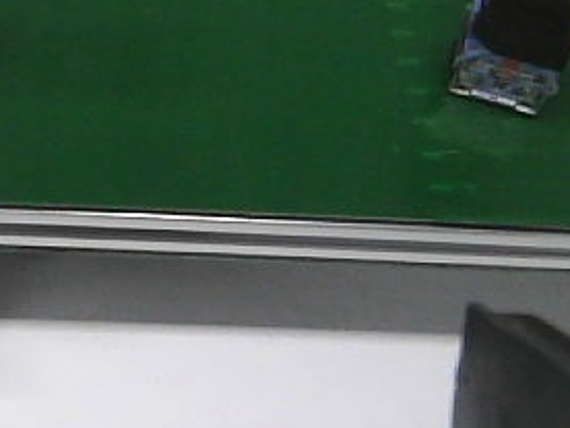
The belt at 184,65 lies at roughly 14.0 inches from the camera.
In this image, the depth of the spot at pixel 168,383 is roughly 14.3 inches.
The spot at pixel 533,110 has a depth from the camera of 14.7 inches.
